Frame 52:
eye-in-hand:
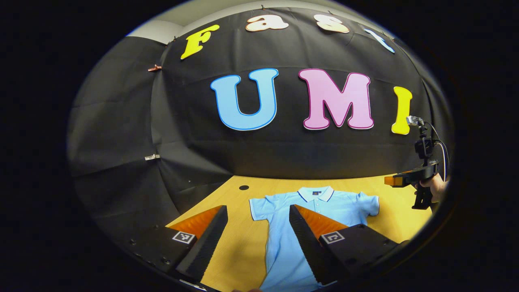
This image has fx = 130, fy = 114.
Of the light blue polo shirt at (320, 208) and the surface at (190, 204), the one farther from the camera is the surface at (190, 204).
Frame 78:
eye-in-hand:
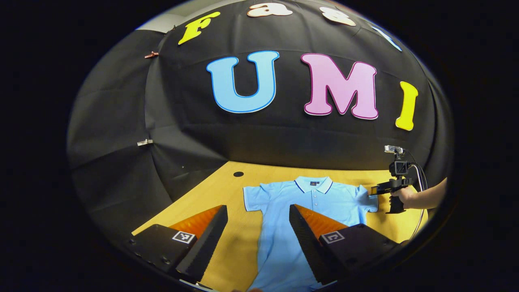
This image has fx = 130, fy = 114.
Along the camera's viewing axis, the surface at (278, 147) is 60.9 centimeters out.
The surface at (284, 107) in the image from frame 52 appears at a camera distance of 52.7 centimeters.
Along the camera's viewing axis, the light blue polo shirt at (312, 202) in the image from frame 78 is 41.1 centimeters out.
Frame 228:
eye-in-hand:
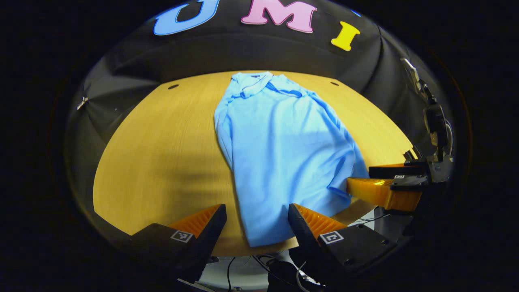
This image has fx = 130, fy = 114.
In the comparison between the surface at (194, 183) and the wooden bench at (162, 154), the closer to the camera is the surface at (194, 183).
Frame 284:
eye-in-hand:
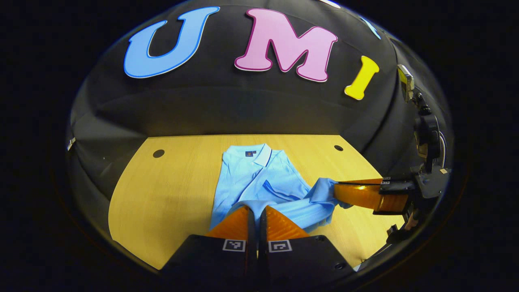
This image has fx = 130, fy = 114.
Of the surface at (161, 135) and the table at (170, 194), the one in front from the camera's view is the table at (170, 194).
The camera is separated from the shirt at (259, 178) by 37.0 centimeters.
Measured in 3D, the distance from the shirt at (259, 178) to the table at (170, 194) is 26.4 centimeters.
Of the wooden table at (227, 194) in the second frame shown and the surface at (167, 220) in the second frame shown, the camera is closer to the surface at (167, 220) in the second frame shown.
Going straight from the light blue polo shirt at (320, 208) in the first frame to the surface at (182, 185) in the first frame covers 80.1 centimeters.
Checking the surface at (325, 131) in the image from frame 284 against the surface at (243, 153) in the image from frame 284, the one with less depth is the surface at (243, 153) in the image from frame 284.
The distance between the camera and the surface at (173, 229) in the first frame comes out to 7.0 centimeters.
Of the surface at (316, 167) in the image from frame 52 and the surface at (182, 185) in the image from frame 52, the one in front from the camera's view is the surface at (316, 167) in the image from frame 52.
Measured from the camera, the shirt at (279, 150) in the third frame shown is 19.9 centimeters away.
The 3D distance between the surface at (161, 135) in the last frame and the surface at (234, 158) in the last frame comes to 37.4 centimeters.
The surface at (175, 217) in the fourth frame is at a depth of 22.3 centimeters.
